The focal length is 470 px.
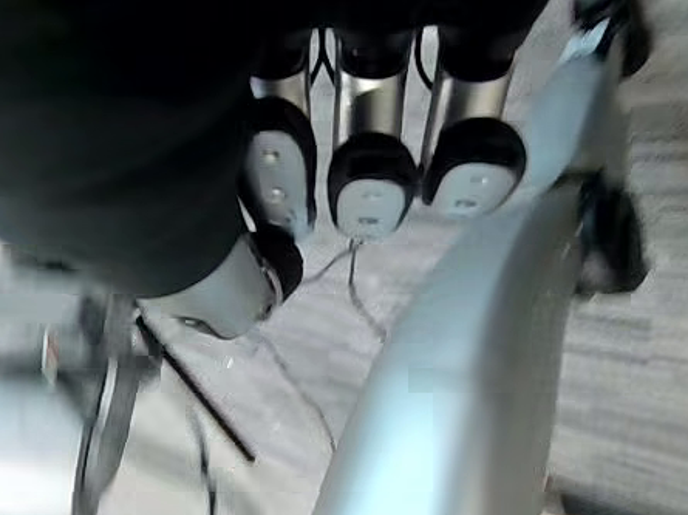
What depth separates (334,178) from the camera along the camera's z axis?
99 millimetres

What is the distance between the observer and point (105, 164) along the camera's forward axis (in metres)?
0.060

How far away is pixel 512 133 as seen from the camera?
9.4cm

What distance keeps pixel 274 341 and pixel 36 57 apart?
136.2cm

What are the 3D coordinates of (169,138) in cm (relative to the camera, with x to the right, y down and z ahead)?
(-2.3, -1.6, 6.2)

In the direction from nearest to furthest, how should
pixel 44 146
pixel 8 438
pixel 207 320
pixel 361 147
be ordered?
pixel 44 146
pixel 361 147
pixel 207 320
pixel 8 438

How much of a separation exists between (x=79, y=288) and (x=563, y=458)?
1.160 metres

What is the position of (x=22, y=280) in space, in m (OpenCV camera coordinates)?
(-0.155, 0.011, 0.218)

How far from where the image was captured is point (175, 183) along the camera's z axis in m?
0.070

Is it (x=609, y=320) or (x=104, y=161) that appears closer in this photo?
(x=104, y=161)

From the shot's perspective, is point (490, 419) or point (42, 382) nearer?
point (490, 419)

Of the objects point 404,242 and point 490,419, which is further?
point 404,242

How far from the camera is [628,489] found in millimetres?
1025

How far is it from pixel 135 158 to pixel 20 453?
20.9cm

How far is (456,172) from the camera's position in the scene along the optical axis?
0.096 meters

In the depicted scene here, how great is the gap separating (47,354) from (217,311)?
0.143m

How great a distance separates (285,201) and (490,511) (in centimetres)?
10.3

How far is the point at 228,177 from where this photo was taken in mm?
78

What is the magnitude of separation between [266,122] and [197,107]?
30 mm

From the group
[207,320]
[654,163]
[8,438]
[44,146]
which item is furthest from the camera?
[654,163]

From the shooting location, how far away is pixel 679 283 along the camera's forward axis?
2.436 feet

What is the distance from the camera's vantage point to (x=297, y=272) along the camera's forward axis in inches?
5.81

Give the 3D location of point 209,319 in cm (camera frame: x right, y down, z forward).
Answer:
(-3.8, 1.8, 13.0)
